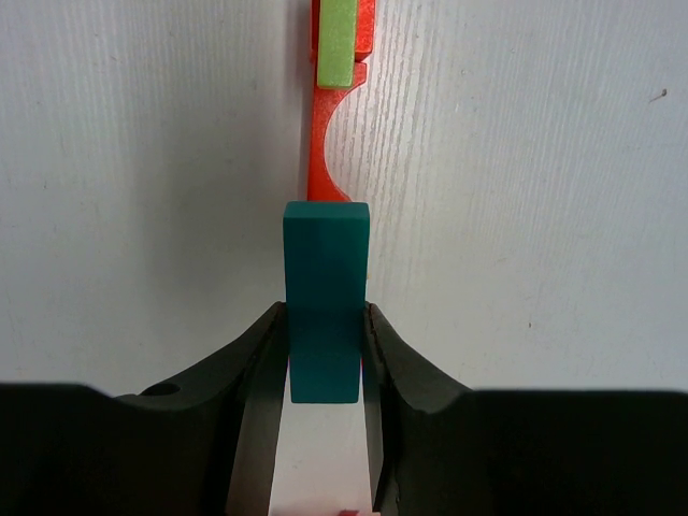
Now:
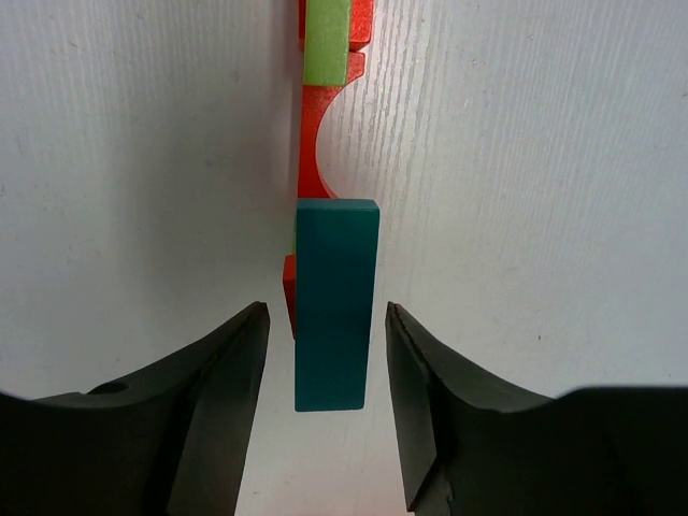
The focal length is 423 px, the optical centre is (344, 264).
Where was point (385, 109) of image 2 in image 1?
[385, 113]
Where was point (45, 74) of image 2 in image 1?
[88, 84]
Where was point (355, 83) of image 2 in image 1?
[358, 90]
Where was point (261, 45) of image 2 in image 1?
[276, 58]
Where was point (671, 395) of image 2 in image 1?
on the gripper
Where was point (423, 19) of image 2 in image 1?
[417, 35]
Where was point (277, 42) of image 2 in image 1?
[290, 55]
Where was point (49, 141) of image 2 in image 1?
[88, 142]
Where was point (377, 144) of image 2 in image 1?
[378, 145]
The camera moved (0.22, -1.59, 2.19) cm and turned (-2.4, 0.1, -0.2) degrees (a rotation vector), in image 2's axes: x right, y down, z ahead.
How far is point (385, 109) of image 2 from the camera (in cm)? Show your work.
Match in image 1: (385, 113)
Lens distortion: small
Without the rotation = (385, 113) rotated by (2.4, -0.1, 0.2) degrees = (385, 93)
Shift in y = 93 − 109 = -16 px
Pixels from centre = 93 − 264 = -171 px
Depth = (focal length × move down − pixels from centre × move ahead) / shift = (423 × (-1.59) − (-171) × 2.19) / (-16) = (-672.57 − (-374.49)) / (-16) = -298.08 / (-16) = 18.6 cm
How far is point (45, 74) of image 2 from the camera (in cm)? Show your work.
Match in image 1: (88, 84)
Lens distortion: small
Without the rotation = (88, 84) rotated by (2.4, -0.1, 0.2) degrees = (83, 62)
Shift in x = 83 − 45 = 38 px
Pixels from centre = 83 − 344 = -261 px
Depth = (focal length × move right − pixels from centre × move ahead) / shift = (423 × 0.22 − (-261) × 2.19) / 38 = (93.06 − (-571.59)) / 38 = 664.65 / 38 = 17.5 cm
